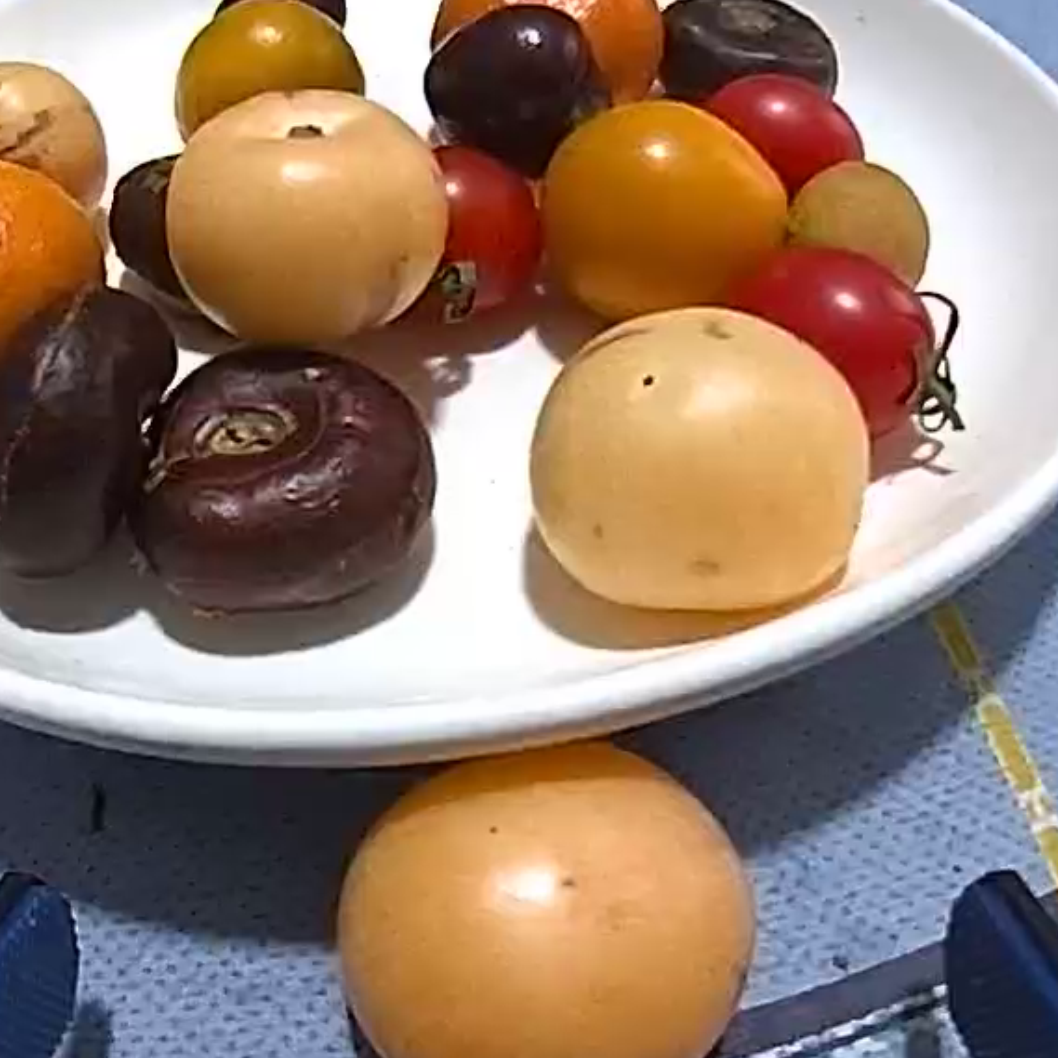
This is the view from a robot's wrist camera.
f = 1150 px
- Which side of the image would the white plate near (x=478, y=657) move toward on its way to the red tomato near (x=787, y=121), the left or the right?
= right
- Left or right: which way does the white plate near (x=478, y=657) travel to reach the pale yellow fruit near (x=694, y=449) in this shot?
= right
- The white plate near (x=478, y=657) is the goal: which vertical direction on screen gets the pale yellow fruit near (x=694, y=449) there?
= down
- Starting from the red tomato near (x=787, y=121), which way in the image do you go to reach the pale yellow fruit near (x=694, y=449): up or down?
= down
